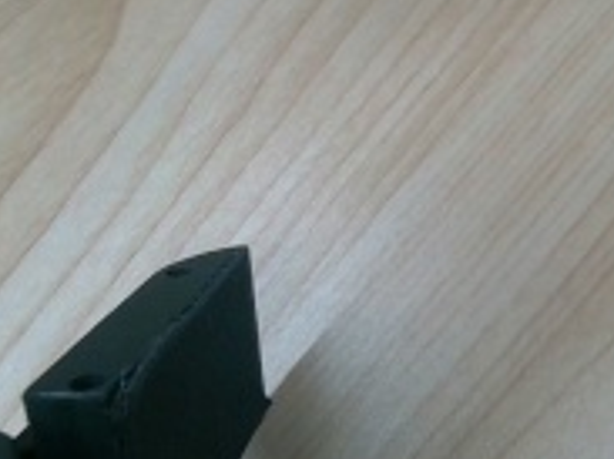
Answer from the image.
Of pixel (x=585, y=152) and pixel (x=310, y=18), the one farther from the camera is pixel (x=310, y=18).
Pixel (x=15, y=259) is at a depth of 0.129 metres.
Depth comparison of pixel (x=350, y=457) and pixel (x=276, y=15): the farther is pixel (x=276, y=15).
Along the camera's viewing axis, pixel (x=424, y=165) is 0.121 metres out.
